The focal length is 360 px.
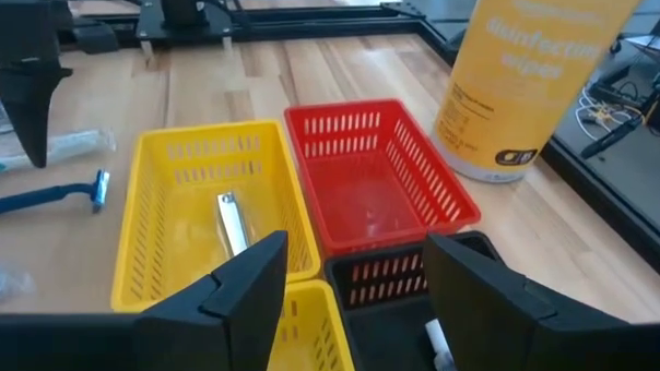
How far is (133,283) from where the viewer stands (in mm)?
204

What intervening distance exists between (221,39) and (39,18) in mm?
333

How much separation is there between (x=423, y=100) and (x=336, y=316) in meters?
0.336

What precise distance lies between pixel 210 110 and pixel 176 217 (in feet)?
0.511

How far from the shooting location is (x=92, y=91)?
1.346ft

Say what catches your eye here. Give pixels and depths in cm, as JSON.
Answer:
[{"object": "yellow basket", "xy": [169, 271], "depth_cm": 25.9}, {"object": "black basket", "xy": [398, 275], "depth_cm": 23.6}, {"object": "red basket", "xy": [421, 199], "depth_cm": 30.8}]

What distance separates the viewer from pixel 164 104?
40.2 cm

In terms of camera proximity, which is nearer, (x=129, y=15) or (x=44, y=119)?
(x=44, y=119)

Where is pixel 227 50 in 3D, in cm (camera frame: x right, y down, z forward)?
(-14.5, -19.1, 50.1)

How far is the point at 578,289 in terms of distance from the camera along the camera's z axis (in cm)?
27.6

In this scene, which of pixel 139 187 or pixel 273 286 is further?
pixel 139 187

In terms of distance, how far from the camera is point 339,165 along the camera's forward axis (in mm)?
351

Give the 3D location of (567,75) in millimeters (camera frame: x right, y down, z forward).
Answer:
(180, -83, 266)

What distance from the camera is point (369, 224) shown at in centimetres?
30.4

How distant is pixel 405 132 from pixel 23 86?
29.7cm

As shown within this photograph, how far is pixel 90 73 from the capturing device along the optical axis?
1.428ft

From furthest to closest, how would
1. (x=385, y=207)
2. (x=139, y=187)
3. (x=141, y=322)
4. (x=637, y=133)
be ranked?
1. (x=637, y=133)
2. (x=385, y=207)
3. (x=139, y=187)
4. (x=141, y=322)

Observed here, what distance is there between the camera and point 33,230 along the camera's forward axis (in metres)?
0.276
